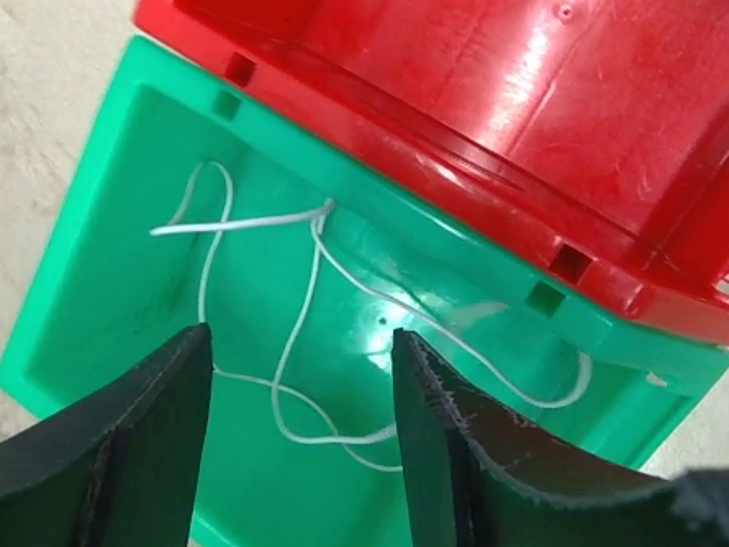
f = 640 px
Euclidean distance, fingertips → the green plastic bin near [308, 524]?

Roughly 3.3 in.

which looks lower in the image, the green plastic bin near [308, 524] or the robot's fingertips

The green plastic bin near [308, 524].

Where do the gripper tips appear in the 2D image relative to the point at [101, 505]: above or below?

Above.

